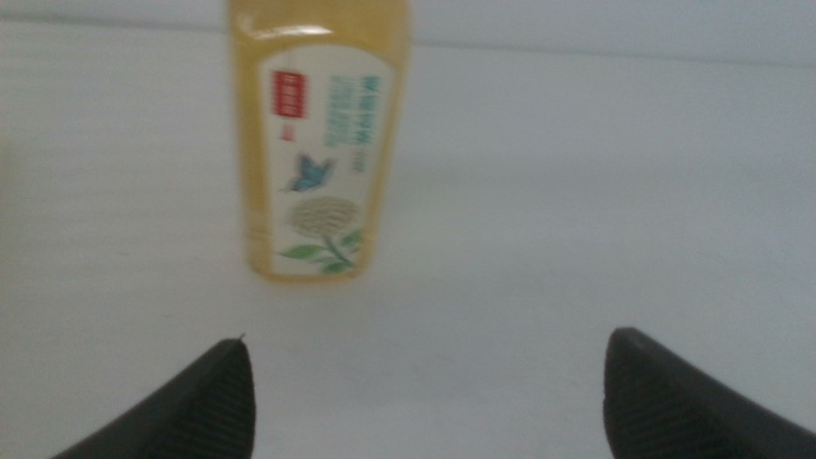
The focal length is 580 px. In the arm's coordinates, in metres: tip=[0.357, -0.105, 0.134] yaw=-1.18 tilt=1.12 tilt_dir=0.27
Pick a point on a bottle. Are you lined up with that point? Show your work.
Bottle: at (319, 140)
Going straight down, the gripper lands: below the image
Gap right in the image: about -0.028 m
Gap up in the image: about 0.101 m
Image right, in the arm's axes = (cos(yaw), sin(yaw)) = (cos(-1.18), sin(-1.18)) = (0.381, -0.925)
Image up, in the arm's axes = (-sin(yaw), cos(yaw)) = (0.925, 0.381)
Move = gap right * image right + gap up * image up = -0.028 * (0.381, -0.925) + 0.101 * (0.925, 0.381) = (0.083, 0.064) m
Target = tip + move = (0.357, -0.105) + (0.083, 0.064) = (0.440, -0.041) m
Distance to move = sqrt(0.083^2 + 0.064^2) = 0.105 m
Lined up (within 0.02 m)? 0.105 >= 0.02, so no
